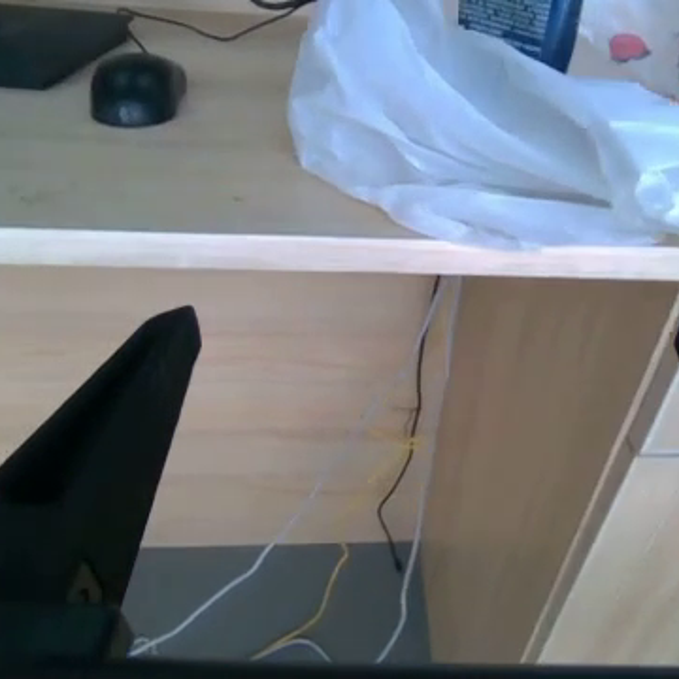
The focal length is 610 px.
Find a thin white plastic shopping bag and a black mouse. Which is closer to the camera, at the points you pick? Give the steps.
Thin white plastic shopping bag: pixel (508, 153), depth: about 26.4 cm
Black mouse: pixel (140, 83), depth: about 37.6 cm
Comparison: 26.4 < 37.6
Closer to the camera: thin white plastic shopping bag
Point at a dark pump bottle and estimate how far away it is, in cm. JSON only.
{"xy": [530, 34], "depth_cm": 31.1}
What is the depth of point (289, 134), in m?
0.379
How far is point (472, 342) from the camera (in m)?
0.767
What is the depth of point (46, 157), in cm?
33.2
